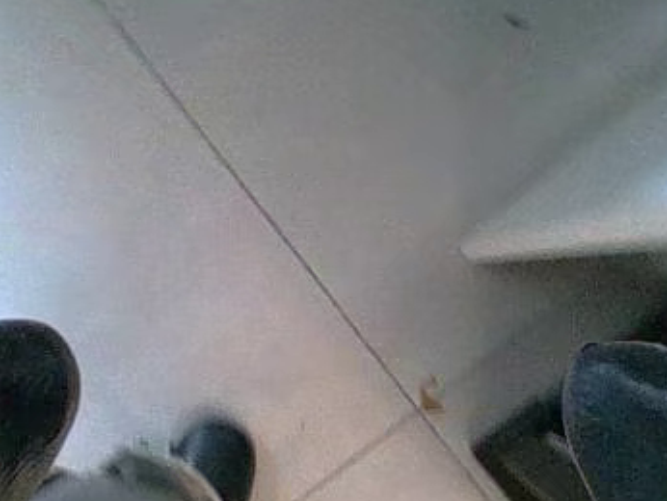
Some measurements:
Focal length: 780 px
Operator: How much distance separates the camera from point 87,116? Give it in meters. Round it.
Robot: Close to 0.61 meters.
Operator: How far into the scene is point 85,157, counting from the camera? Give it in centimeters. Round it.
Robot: Its depth is about 61 centimeters.
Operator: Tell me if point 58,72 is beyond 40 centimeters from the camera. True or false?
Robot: true
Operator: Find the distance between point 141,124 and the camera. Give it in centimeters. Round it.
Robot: Point 141,124 sits about 61 centimeters away.
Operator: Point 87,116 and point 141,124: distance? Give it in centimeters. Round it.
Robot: Roughly 4 centimeters.
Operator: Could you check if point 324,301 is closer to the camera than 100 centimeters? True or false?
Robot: true
